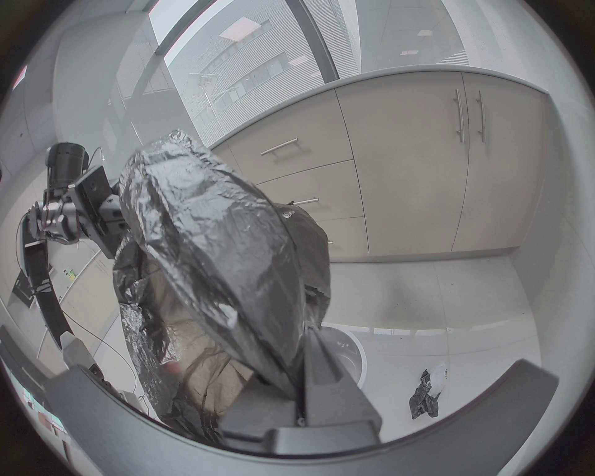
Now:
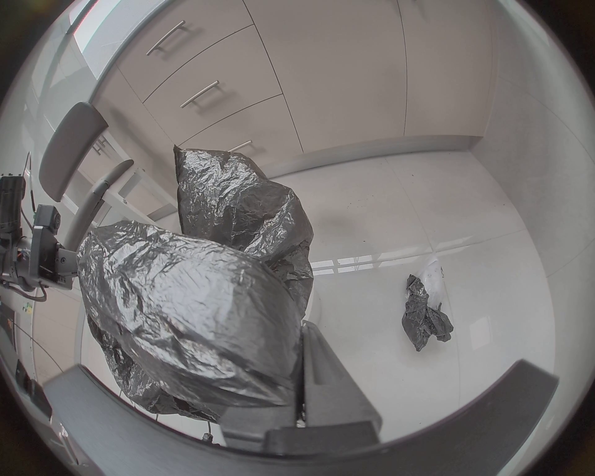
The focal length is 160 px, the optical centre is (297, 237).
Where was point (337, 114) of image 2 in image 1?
[401, 235]
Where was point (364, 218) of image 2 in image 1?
[405, 319]
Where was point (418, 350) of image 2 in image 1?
[413, 418]
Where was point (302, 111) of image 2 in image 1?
[375, 229]
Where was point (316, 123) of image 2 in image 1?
[384, 238]
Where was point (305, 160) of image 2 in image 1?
[368, 256]
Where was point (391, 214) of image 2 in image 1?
[426, 319]
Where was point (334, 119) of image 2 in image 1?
[399, 238]
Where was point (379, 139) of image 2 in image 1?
[430, 253]
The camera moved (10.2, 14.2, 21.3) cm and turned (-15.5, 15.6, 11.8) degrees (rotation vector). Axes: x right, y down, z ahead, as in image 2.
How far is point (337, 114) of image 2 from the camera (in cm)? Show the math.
Same point in image 1: (401, 235)
Lens distortion: too large to triangulate
Estimated depth ~ 41.7 cm
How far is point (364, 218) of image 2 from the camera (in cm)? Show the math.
Same point in image 1: (405, 319)
Lens distortion: too large to triangulate
Estimated depth ~ 46.7 cm
